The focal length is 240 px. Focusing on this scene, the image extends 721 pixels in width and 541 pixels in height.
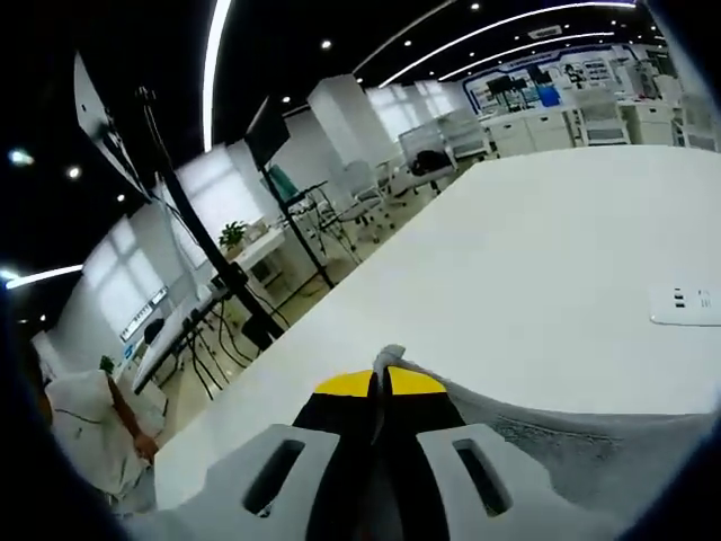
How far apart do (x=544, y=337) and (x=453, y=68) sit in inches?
286.96

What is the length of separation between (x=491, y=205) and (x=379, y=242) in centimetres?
230.6

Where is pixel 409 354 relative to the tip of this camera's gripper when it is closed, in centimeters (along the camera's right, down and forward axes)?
(2.4, 3.5, 9.3)

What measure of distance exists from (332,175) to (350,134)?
41.74 inches

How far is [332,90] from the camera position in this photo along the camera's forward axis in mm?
3355

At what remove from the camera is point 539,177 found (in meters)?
0.40

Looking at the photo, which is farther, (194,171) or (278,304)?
(194,171)

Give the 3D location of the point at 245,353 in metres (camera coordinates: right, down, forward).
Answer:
(-1.330, 0.942, 2.099)

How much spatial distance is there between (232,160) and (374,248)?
3.46m

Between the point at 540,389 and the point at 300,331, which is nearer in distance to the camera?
the point at 540,389

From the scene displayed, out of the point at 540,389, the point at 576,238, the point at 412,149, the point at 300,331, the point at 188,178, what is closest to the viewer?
the point at 540,389

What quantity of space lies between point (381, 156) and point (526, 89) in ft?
11.63

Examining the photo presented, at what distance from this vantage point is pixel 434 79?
17.131 feet

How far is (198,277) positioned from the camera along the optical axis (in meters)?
3.38

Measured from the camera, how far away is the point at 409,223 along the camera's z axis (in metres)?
0.53

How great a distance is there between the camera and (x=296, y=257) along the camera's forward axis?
2.88m

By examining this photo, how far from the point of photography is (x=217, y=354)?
2362 millimetres

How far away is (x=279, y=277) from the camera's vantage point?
137.06 inches

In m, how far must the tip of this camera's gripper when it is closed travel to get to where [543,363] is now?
0.12

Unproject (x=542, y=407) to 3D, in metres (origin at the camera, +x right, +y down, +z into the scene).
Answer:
(0.115, 0.099, 0.109)

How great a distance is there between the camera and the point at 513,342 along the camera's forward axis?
0.17 m

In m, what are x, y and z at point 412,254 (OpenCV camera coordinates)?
(0.067, -0.014, 0.397)

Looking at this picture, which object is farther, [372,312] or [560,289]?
[372,312]

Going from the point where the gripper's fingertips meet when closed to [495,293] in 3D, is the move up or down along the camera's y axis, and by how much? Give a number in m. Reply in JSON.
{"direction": "up", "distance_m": 0.023}

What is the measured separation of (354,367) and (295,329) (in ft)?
0.56

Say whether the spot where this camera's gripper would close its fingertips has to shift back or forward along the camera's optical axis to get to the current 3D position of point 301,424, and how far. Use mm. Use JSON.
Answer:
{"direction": "back", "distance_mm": 66}

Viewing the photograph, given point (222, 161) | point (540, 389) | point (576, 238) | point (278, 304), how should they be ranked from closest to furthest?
point (540, 389) < point (576, 238) < point (278, 304) < point (222, 161)
